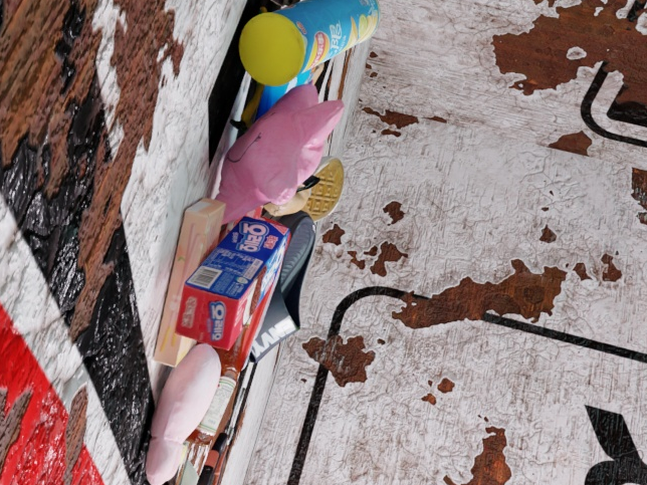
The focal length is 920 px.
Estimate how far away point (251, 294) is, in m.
1.122
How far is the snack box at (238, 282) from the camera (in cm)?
91.3
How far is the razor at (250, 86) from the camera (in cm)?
98.4
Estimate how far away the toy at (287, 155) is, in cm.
96.1
